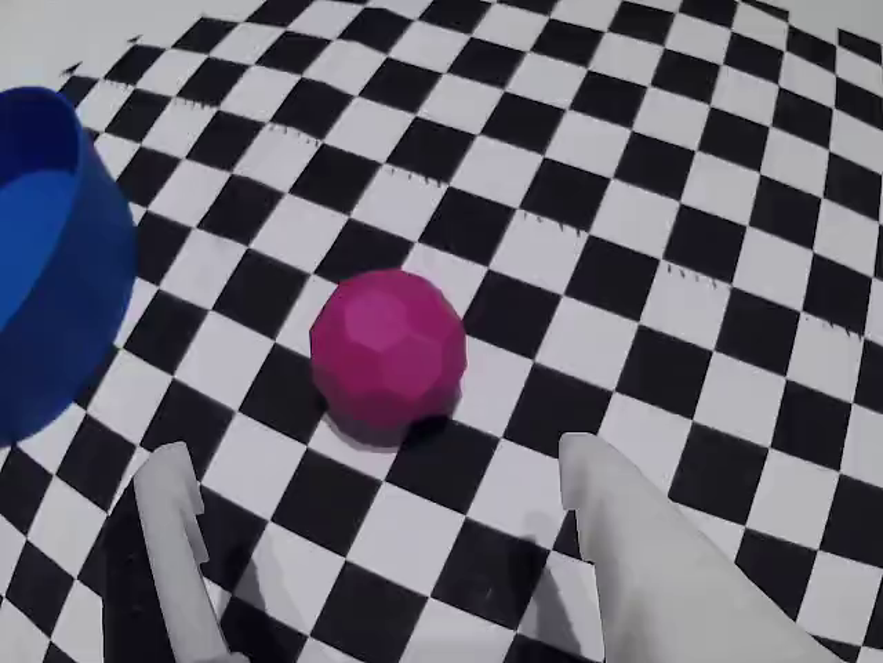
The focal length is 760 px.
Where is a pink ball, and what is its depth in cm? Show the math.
Pixel: (388, 355)
Edge pixels: (348, 279), (423, 421)
Size in pixels = √((423 − 348)² + (421 − 279)²) = 161 px
Real size ≈ 3.3 cm
Depth = focal length × real size / size in pixels = 760 × 3.3 / 161 = 15.6 cm
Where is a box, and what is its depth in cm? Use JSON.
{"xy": [57, 263], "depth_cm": 14.8}
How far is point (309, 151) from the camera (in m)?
0.21
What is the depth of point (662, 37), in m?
0.23
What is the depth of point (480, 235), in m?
0.20
